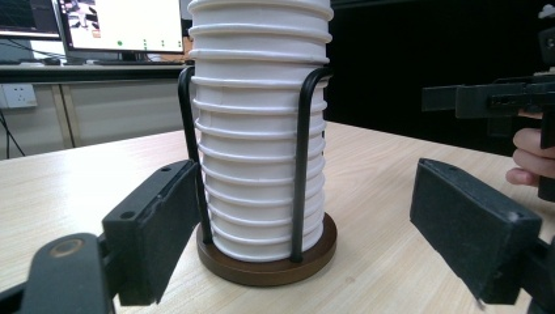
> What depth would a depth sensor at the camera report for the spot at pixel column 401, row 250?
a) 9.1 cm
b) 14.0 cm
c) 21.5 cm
c
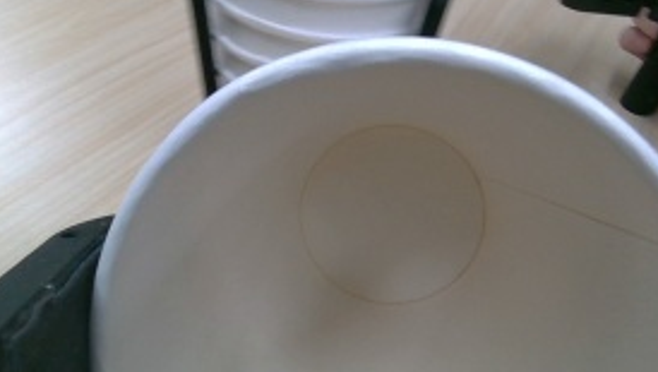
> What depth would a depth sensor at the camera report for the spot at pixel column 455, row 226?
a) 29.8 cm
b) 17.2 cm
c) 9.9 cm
c
